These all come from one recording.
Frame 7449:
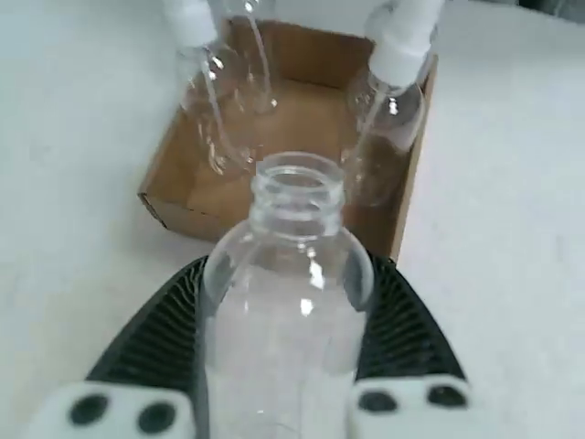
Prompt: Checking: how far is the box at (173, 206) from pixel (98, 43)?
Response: 24.7 centimeters

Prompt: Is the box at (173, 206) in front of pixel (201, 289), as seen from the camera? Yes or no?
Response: no

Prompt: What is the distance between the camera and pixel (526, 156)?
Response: 31.8 centimeters

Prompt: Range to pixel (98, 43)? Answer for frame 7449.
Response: 40.1 centimeters

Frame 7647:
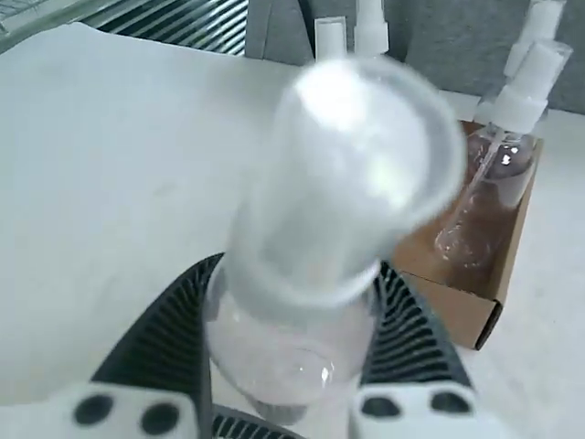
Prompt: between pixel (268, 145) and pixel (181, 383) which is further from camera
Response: pixel (268, 145)

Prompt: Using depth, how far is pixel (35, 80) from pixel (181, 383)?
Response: 61.2 centimeters

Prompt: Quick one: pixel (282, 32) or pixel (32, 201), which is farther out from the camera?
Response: pixel (282, 32)

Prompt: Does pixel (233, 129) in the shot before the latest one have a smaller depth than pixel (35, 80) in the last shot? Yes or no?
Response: yes

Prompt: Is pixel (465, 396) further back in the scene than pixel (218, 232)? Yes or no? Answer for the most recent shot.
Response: no

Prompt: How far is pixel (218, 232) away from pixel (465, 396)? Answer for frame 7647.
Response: 29.8 centimeters

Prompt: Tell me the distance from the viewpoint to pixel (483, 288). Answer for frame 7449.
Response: 27.5 centimeters

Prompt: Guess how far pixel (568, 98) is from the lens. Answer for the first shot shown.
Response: 34.6 centimeters

